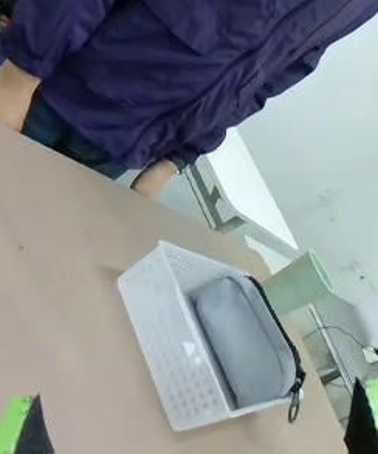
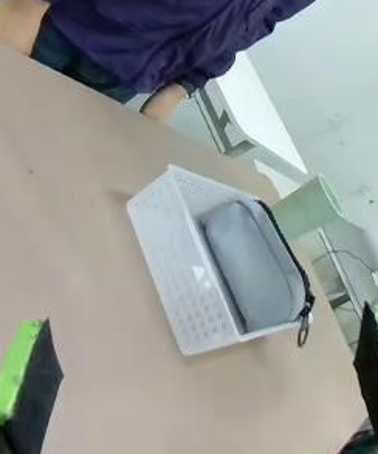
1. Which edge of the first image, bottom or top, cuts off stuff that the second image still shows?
bottom
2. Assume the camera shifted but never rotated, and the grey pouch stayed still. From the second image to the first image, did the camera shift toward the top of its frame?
yes
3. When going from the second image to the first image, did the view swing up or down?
up
